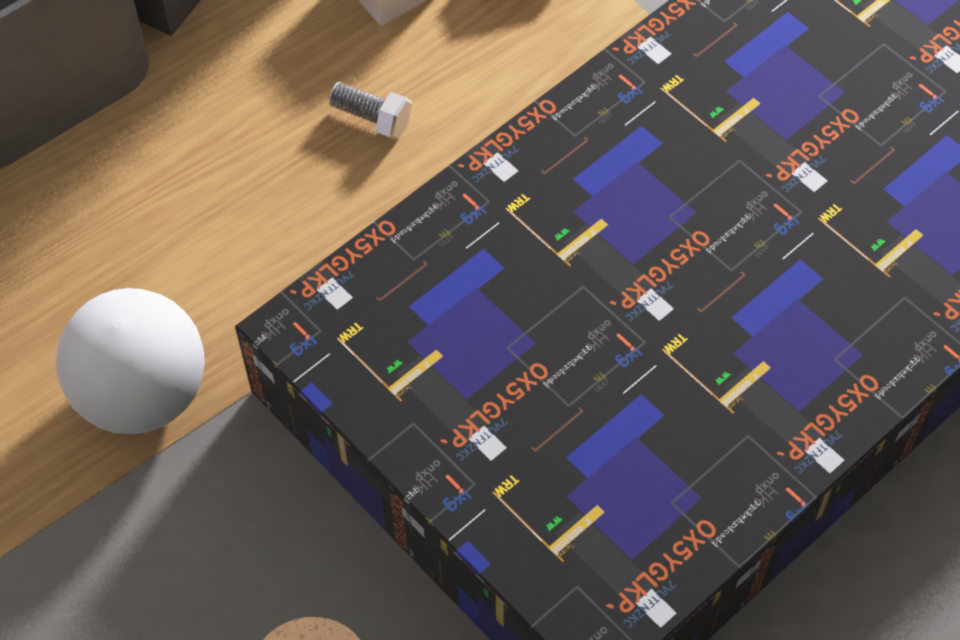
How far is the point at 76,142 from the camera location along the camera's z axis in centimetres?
80.3

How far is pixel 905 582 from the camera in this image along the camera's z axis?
0.70 m

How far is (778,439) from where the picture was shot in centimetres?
66.6

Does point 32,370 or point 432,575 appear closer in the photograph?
point 432,575

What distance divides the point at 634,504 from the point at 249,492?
0.16 m

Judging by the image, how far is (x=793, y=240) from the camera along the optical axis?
27.92 inches

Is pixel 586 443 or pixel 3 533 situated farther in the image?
pixel 3 533

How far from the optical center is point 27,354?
29.51 inches

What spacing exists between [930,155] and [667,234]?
0.372ft

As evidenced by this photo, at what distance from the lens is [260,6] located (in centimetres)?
84.1

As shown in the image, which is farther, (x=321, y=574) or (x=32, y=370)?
(x=32, y=370)

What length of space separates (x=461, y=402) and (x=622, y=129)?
14.0 centimetres

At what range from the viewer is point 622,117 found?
0.74 metres

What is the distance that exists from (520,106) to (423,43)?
5.7 cm

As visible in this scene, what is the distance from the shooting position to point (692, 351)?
68.5 centimetres

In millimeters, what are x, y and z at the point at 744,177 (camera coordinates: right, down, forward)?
(105, -57, 724)

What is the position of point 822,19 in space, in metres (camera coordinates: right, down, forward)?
(0.144, -0.126, 0.764)
